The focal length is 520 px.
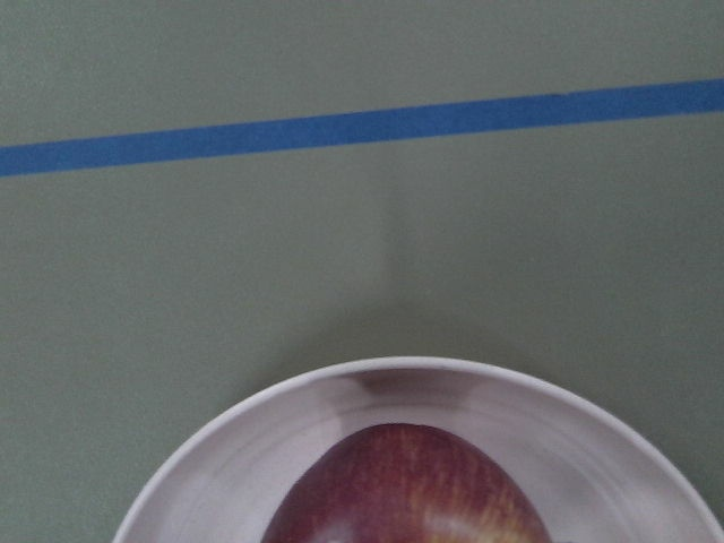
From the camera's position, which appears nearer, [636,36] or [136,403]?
[636,36]

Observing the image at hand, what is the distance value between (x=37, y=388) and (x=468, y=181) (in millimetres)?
167

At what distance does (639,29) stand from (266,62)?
0.119 meters

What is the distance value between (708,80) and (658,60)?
0.055ft

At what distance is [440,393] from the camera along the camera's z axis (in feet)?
0.516

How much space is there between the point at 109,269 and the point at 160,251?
0.064 ft

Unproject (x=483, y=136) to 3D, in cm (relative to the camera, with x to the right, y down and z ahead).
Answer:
(3.9, -4.4, 17.0)

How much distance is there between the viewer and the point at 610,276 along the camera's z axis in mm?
170

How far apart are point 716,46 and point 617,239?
2.63 inches

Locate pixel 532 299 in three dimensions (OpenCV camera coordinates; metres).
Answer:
(0.056, 0.008, 0.172)

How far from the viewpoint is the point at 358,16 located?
0.170m

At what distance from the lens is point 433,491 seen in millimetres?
119

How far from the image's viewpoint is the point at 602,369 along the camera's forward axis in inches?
6.74

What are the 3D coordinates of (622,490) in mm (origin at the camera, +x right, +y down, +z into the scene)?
(78, 65, 157)

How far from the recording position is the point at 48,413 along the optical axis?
0.188 metres

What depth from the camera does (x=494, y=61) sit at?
168mm

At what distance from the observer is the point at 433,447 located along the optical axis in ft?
0.431

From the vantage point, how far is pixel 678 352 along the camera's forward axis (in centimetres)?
16.9

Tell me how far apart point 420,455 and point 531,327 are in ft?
0.216
